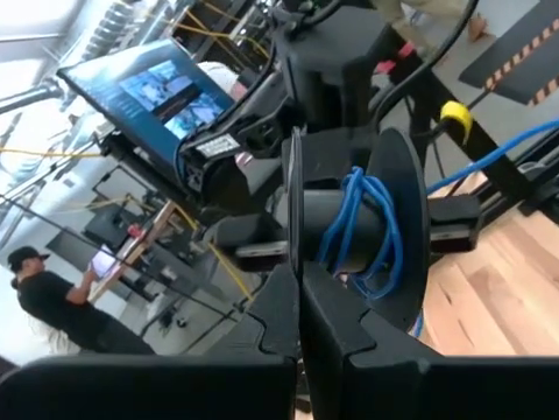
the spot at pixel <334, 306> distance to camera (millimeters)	75
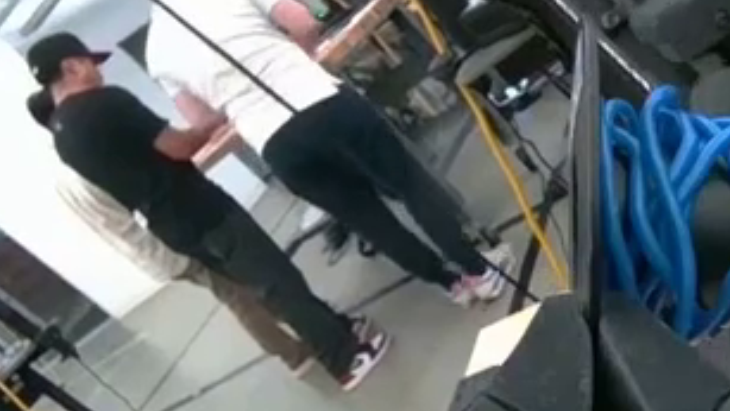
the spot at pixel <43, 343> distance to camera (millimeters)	2695
